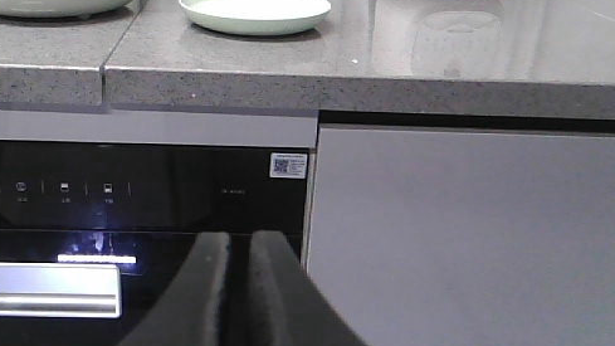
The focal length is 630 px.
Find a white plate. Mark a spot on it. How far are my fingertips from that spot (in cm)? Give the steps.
Where the fingertips would meet: at (242, 279), depth ≈ 12.0 cm
White plate: at (272, 4), depth ≈ 91.8 cm
Forward = object depth − fingertip depth = 91.8 − 12.0 = 79.8 cm
Right of the fingertips ≈ 4.4 cm
Down from the fingertips ≈ -20.2 cm
Straight-line distance = √(forward² + right² + down²) = √(79.8² + 4.4² + (-20.2)²) = 82.4 cm
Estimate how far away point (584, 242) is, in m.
0.720
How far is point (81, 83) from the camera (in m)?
0.627
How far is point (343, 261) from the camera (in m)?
0.763
